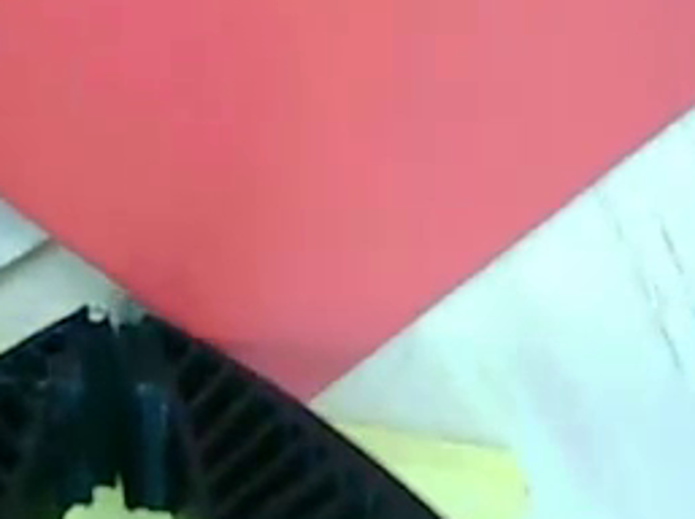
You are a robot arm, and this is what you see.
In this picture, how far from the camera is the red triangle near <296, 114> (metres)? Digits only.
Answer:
0.111
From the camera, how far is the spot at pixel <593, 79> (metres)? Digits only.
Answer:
0.112
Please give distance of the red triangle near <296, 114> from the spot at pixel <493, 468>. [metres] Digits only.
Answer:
0.047
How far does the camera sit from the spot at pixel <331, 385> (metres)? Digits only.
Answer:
0.129
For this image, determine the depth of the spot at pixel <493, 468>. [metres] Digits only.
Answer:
0.135
